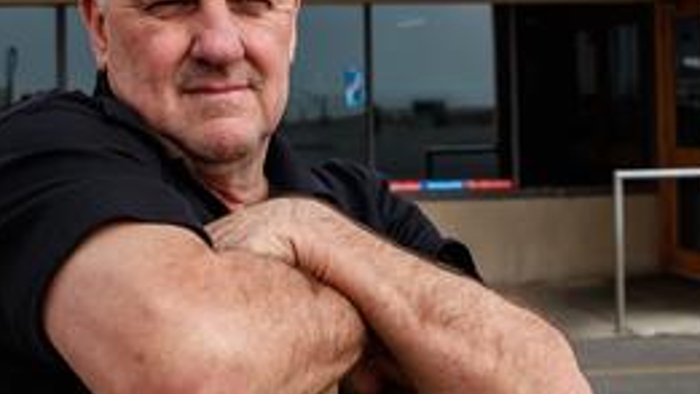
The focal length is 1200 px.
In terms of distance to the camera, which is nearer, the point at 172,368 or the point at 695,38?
the point at 172,368

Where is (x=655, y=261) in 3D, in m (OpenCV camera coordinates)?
(2.75, 0.56, 11.40)

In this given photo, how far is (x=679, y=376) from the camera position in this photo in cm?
764

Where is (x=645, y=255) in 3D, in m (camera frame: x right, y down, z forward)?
(2.65, 0.51, 11.37)

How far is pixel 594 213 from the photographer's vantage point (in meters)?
11.1

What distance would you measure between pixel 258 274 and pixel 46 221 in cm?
23

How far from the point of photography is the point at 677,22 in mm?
10963

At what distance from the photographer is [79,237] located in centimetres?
121

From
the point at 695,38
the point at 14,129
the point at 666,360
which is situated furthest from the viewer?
the point at 695,38

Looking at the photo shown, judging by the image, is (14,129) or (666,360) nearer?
(14,129)

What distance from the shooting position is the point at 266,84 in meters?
1.56

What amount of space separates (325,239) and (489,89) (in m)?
9.84

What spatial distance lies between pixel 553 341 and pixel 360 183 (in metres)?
0.56

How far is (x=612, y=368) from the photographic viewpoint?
310 inches

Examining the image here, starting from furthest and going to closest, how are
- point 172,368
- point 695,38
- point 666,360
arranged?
point 695,38, point 666,360, point 172,368

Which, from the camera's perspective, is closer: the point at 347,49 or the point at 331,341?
the point at 331,341

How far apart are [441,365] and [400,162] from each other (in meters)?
9.52

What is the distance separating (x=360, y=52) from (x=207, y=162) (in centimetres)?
921

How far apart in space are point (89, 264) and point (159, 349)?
123mm

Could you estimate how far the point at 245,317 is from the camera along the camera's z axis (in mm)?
1189

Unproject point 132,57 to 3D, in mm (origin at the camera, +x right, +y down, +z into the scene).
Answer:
(-278, -178, 1511)

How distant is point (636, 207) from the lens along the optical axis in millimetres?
11327

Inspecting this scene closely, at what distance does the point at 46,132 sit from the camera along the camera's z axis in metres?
1.36
